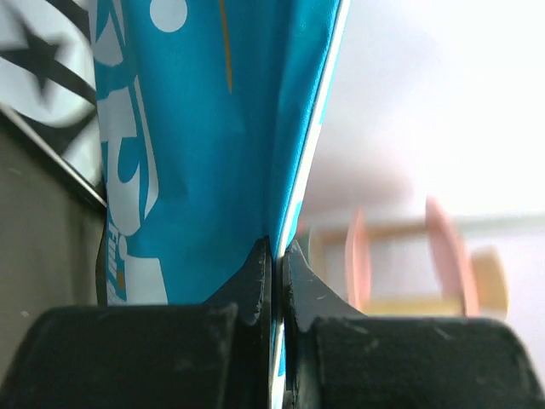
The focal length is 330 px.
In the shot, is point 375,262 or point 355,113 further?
point 375,262

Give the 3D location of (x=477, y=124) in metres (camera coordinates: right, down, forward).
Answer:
(0.400, -0.160, 0.657)

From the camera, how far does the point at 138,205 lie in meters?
0.17

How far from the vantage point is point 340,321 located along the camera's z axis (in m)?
0.03

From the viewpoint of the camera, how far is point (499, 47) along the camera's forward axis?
52.3 cm

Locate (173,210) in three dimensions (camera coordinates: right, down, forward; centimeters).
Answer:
(-4.9, 0.3, 15.7)

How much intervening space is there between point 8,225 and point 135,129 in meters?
0.16

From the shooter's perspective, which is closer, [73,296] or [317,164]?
[73,296]

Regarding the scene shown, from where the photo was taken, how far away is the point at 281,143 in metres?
0.12

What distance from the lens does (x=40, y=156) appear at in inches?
9.96

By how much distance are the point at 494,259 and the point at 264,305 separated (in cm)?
59.9

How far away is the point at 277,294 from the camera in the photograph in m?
0.10

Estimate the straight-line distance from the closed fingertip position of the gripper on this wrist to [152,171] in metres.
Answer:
0.07

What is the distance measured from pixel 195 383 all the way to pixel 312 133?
0.10 metres

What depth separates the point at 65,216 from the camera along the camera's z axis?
28.7 centimetres

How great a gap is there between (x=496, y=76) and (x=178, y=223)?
632 millimetres

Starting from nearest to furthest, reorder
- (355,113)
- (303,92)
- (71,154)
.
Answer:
(303,92) < (71,154) < (355,113)

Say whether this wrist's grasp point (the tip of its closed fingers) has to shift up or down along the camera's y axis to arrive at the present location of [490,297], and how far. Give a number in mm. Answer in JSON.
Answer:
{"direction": "down", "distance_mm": 133}

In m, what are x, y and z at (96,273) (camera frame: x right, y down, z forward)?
(-0.168, 0.064, 0.308)

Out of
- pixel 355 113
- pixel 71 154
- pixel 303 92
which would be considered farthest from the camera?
pixel 355 113

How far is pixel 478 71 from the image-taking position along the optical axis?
1.838 feet

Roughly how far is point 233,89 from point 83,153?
0.20 m

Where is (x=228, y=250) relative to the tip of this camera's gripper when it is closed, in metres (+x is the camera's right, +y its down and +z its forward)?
(-0.023, 0.002, 0.003)

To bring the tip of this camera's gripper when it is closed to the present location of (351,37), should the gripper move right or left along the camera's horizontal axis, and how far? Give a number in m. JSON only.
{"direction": "right", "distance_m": 0.117}

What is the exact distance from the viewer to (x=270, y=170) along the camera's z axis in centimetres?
13.1

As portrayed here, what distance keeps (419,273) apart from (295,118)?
86.0 centimetres
